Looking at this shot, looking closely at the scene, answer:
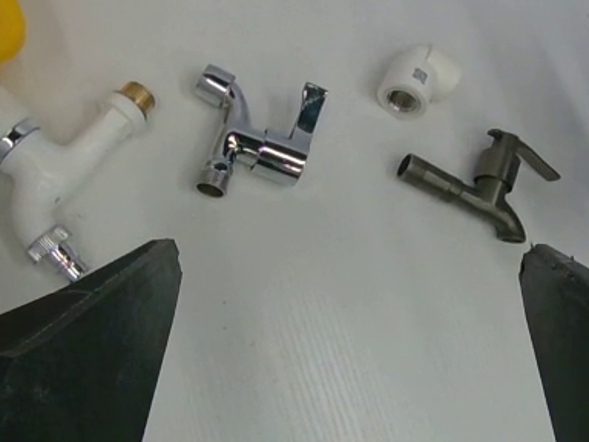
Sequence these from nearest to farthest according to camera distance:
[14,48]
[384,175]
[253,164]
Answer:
[14,48] < [253,164] < [384,175]

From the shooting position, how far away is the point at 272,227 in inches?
14.84

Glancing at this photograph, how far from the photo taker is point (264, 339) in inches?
14.02

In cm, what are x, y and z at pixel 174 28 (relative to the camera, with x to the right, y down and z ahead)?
(-7.8, -12.6, 39.1)

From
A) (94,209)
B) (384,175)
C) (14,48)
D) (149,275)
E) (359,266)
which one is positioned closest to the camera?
(149,275)

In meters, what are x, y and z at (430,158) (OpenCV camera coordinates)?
(0.100, -0.046, 0.435)

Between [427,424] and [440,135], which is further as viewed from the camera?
[440,135]

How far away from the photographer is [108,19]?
376mm

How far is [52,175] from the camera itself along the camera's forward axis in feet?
1.04

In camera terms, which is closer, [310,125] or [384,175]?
[310,125]

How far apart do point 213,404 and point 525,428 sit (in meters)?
0.21

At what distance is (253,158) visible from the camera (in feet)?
1.19

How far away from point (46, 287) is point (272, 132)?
0.15m

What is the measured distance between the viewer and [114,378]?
0.12m

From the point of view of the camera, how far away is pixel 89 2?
14.76 inches

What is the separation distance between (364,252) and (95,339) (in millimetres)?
297

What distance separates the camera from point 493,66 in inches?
19.10

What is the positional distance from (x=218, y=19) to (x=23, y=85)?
5.17 inches

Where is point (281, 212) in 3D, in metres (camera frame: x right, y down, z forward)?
(-0.008, -0.006, 0.382)

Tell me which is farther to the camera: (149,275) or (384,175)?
(384,175)

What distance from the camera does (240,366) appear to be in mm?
347

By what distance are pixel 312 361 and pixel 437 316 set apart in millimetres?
95

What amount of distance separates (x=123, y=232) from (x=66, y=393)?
0.25 meters
